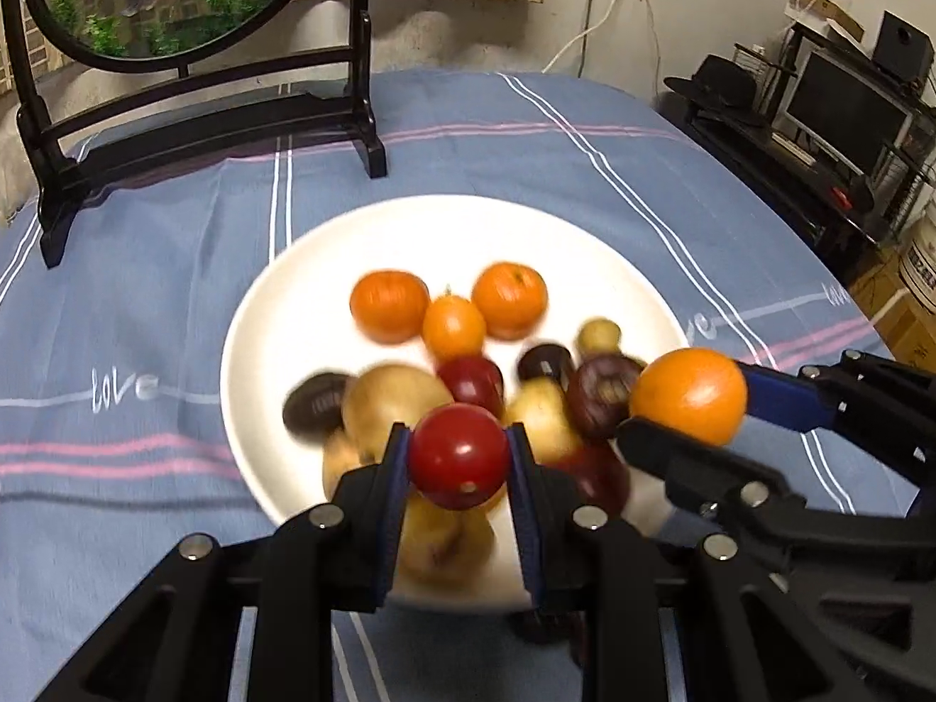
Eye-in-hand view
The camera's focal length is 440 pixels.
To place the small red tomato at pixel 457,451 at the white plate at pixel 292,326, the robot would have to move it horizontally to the left in the image.
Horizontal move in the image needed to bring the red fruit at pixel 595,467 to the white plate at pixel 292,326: left.
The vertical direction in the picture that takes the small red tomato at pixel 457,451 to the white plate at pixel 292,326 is up.
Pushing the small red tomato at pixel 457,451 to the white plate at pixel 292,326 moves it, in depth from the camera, farther
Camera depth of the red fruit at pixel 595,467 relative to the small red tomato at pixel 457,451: farther.
